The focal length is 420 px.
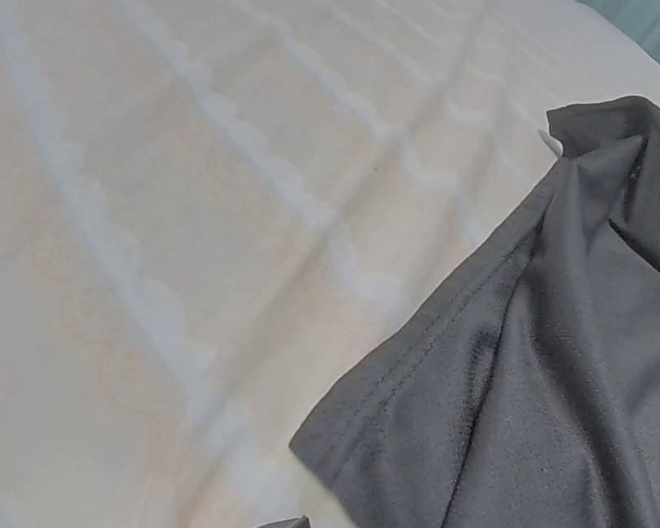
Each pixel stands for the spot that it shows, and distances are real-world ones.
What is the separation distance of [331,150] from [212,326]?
10.9 centimetres

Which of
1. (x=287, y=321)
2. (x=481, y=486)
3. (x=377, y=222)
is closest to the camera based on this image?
(x=481, y=486)

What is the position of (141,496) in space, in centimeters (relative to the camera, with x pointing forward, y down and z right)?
(11.1, 6.1, -5.7)

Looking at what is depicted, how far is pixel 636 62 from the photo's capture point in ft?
2.416

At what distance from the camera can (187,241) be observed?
0.544ft

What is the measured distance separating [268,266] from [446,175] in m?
0.112

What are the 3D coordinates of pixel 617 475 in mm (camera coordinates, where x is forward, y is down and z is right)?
(94, 63, 81)

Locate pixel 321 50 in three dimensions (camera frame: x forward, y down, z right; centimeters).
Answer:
(27.8, -14.0, -1.3)

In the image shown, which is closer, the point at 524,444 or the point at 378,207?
the point at 524,444

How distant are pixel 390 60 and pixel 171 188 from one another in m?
0.188

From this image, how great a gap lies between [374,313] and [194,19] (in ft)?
0.766

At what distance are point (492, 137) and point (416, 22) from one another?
0.173 m

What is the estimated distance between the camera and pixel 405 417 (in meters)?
0.117

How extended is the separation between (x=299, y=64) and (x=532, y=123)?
178mm

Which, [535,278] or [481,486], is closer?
[481,486]

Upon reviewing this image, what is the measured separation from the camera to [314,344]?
5.85 inches

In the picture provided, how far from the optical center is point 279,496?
0.116m

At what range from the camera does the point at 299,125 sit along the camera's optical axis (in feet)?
0.729

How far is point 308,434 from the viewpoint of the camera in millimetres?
111

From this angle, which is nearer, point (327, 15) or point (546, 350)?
point (546, 350)

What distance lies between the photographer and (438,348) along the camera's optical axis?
0.136 meters

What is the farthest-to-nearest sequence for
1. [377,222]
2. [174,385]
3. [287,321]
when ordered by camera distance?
[377,222]
[287,321]
[174,385]

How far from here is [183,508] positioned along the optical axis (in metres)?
0.111
